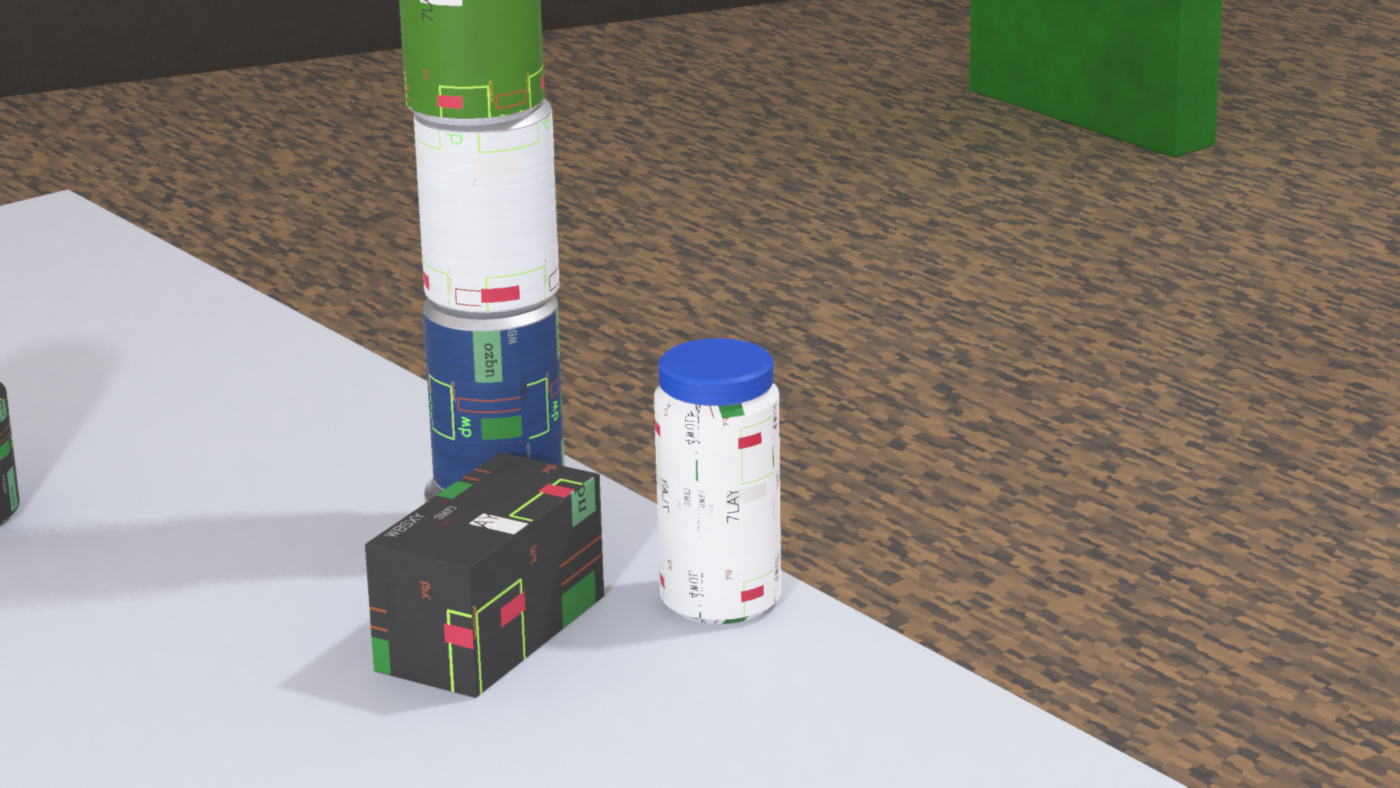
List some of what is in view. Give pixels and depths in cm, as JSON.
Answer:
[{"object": "jar", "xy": [718, 480], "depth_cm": 156.9}]

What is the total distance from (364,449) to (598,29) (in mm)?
3561

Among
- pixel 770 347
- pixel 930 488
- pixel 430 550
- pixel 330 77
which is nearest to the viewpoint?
pixel 430 550

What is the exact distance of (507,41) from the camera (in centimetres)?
156.8

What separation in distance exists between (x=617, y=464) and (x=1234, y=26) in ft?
6.809

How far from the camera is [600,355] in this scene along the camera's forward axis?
3930 millimetres

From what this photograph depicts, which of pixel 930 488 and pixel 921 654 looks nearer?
pixel 921 654

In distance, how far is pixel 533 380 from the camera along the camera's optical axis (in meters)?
1.647

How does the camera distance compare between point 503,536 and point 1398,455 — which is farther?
point 1398,455

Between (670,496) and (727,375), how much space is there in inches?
3.00

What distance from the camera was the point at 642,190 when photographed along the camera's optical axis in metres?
4.527

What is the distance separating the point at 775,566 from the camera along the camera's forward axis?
161.0cm

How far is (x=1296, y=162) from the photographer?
15.036 feet

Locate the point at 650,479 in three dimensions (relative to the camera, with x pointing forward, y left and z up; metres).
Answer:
(3.571, 0.059, -0.101)

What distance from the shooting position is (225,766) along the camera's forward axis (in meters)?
1.481

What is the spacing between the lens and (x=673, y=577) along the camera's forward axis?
1604 millimetres

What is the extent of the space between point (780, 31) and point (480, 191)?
147.14 inches

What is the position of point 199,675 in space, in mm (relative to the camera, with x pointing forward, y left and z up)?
(1568, 260, -146)
